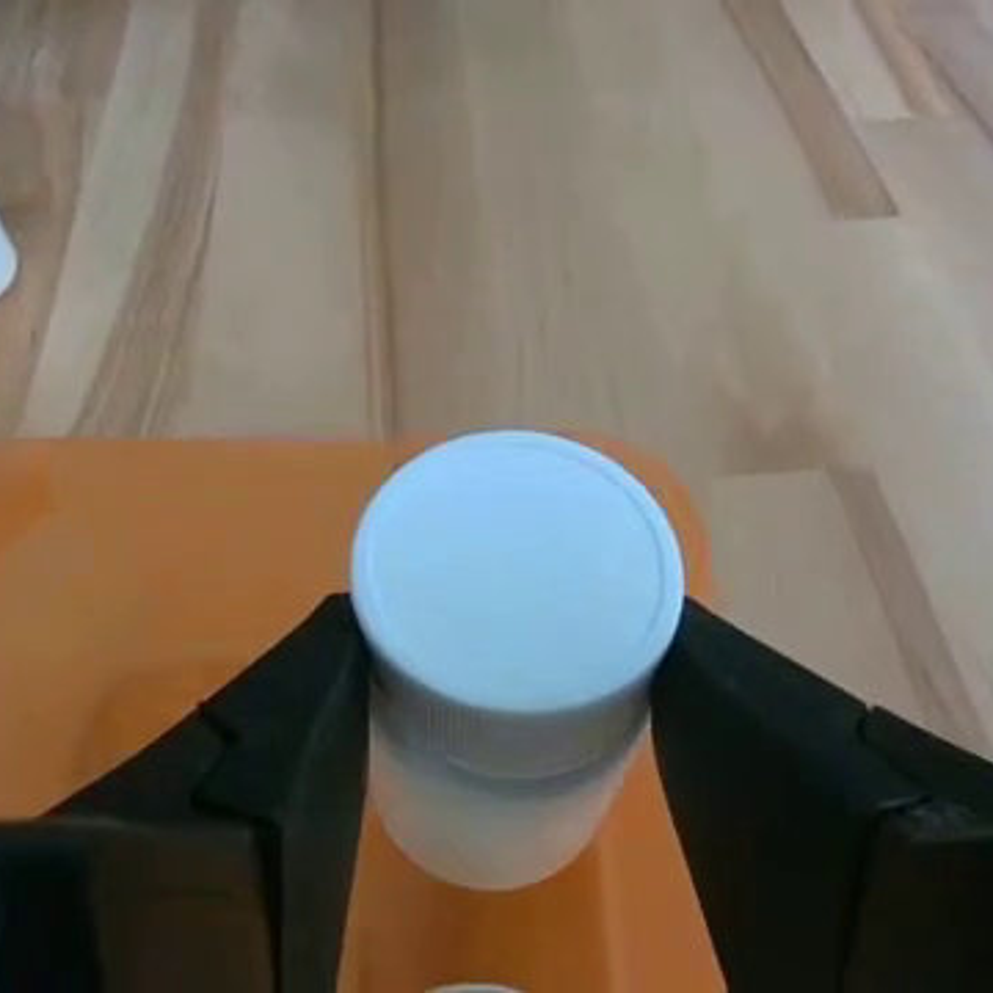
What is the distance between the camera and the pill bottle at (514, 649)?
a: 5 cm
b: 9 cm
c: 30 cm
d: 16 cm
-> b: 9 cm
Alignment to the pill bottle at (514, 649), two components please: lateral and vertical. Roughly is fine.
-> Left by 0 cm, up by 1 cm.
